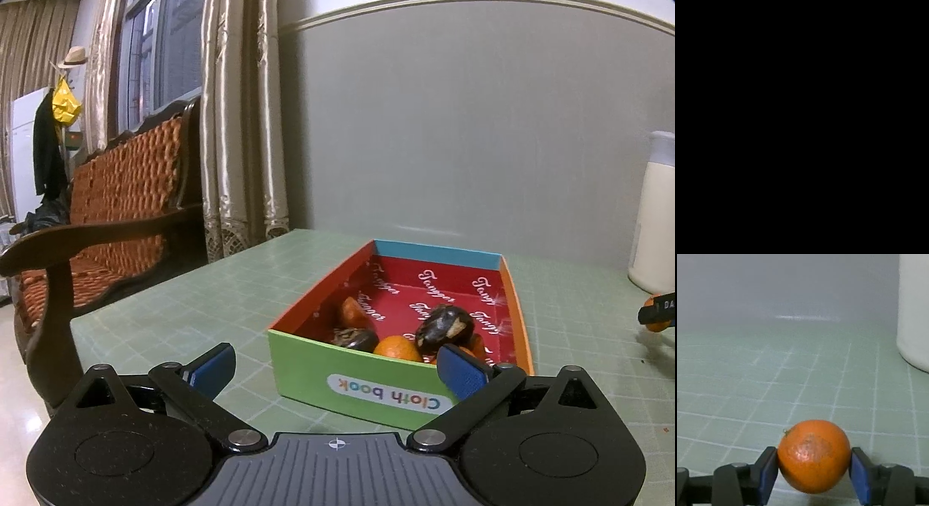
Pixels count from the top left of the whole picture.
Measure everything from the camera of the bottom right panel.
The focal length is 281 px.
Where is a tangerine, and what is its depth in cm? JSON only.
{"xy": [813, 455], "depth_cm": 12.2}
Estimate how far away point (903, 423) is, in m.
0.233
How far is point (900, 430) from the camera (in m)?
0.225
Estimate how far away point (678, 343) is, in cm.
44.8
